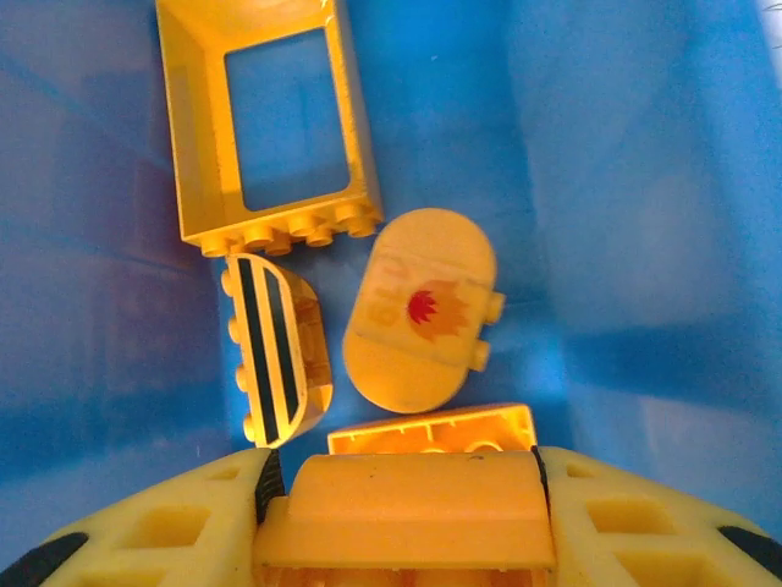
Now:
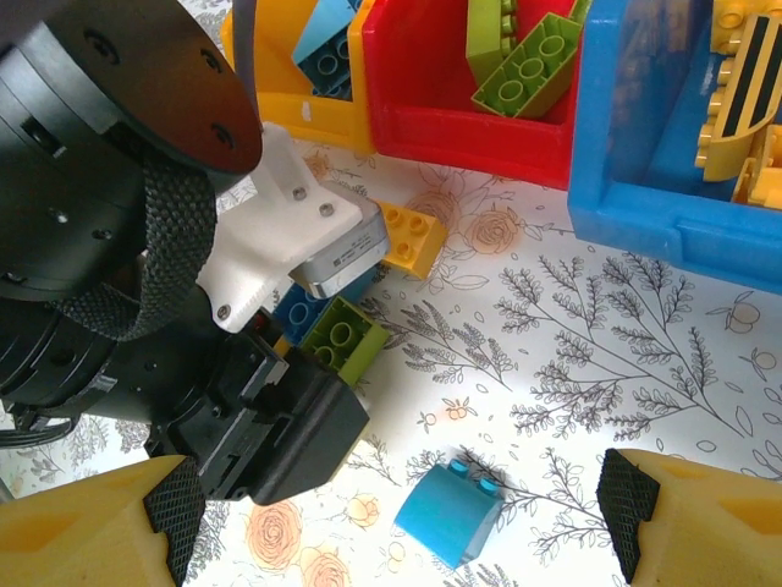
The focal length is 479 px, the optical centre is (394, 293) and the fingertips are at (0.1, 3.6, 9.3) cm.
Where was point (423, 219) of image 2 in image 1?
out of view
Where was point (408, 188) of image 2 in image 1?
out of view
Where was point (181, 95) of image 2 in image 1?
out of view
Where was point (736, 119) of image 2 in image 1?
[272, 416]
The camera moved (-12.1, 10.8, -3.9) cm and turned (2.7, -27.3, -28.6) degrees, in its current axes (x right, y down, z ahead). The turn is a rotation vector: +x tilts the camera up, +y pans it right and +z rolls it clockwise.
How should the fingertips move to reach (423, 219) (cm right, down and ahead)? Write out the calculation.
Match in image 1: out of view, so can't triangulate
Depth by eye ~ 25.5 cm
Right of the camera = (x - centre x) * depth / focal length = (423 - 394) * 25.5 / 479 = 1.5 cm
Down from the camera = (y - centre y) * depth / focal length = (219 - 293) * 25.5 / 479 = -3.9 cm
From the fingertips = (right, down, depth) - fingertips = (1.5, -3.9, 25.5) - (0.1, 3.6, 9.3) = (1.4, -7.5, 16.2) cm
Between the fingers? no
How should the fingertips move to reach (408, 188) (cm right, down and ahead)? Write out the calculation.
Match in image 1: out of view, so can't triangulate
Depth by eye ~ 29.6 cm
Right of the camera = (x - centre x) * depth / focal length = (408 - 394) * 29.6 / 479 = 0.9 cm
Down from the camera = (y - centre y) * depth / focal length = (188 - 293) * 29.6 / 479 = -6.5 cm
From the fingertips = (right, down, depth) - fingertips = (0.9, -6.5, 29.6) - (0.1, 3.6, 9.3) = (0.8, -10.1, 20.3) cm
Between the fingers? no
